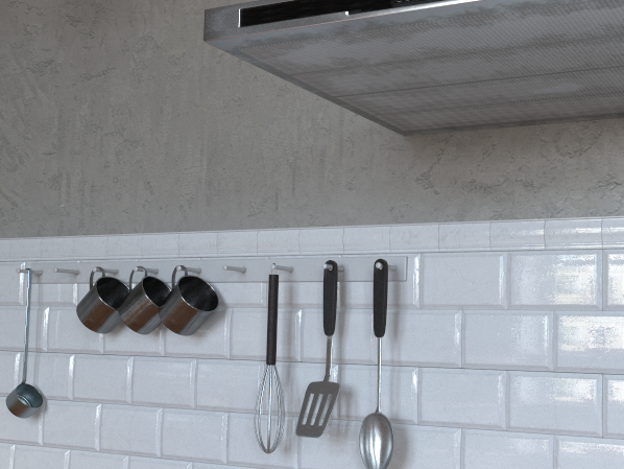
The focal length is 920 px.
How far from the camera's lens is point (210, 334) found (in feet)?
7.14

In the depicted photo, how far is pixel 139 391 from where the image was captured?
89.3 inches

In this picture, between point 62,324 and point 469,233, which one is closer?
point 469,233

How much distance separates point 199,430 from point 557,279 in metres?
0.91

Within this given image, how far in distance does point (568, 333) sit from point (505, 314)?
0.43 feet

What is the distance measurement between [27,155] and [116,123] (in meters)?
0.32

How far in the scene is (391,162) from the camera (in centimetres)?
203

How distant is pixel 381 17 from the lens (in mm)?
1269

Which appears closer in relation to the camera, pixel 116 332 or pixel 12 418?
pixel 116 332

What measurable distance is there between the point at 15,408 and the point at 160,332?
0.43m

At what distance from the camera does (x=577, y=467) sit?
171 centimetres

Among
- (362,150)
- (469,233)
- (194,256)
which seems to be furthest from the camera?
(194,256)

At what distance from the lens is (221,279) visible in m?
2.17

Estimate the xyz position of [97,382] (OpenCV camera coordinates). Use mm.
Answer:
(-531, 369, 2338)

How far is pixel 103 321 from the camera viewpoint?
2.24 m

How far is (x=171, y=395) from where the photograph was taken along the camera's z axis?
2.22 metres

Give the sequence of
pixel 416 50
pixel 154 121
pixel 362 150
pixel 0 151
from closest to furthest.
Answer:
pixel 416 50, pixel 362 150, pixel 154 121, pixel 0 151

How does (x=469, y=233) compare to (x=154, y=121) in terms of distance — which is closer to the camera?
(x=469, y=233)

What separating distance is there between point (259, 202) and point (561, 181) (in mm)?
727

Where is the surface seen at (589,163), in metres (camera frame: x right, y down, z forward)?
(0.55, -0.14, 1.81)

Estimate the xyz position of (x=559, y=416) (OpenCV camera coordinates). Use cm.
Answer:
(48, 35, 174)

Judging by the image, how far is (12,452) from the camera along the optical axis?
2466mm

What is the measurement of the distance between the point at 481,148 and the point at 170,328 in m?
0.80
